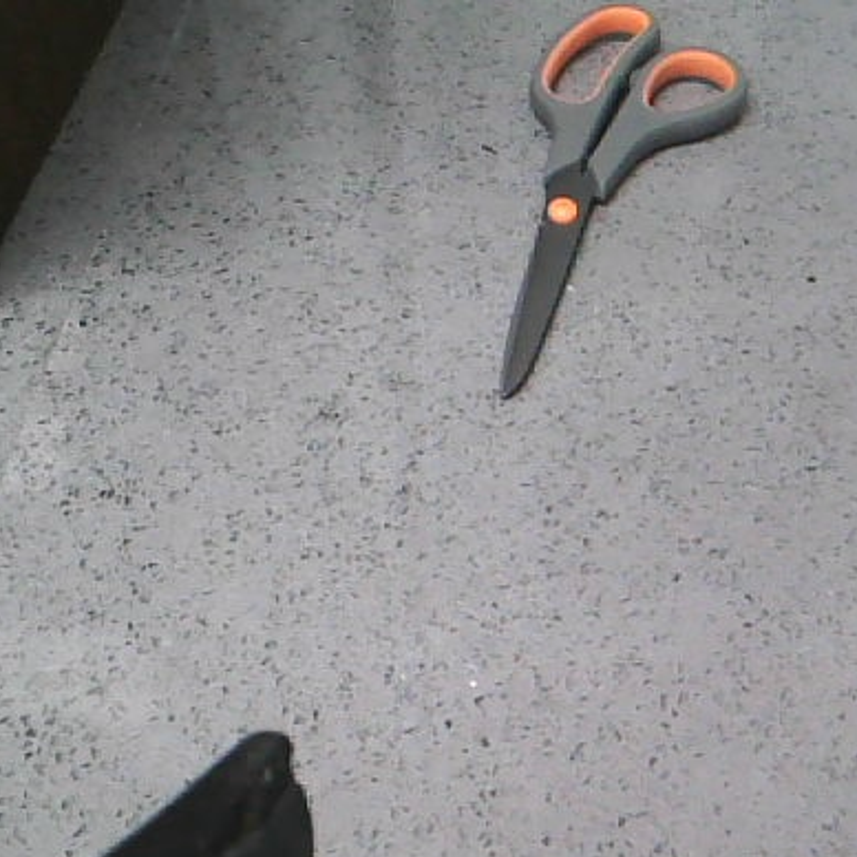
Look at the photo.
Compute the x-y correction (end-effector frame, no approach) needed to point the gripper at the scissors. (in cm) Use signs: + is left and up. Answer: [-0.7, +5.9]
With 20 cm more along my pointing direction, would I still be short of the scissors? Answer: Yep
